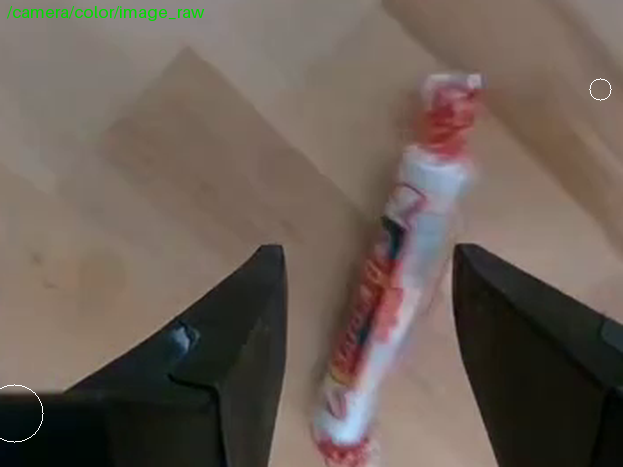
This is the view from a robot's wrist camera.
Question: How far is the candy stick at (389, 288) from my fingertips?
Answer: 0.008 m.

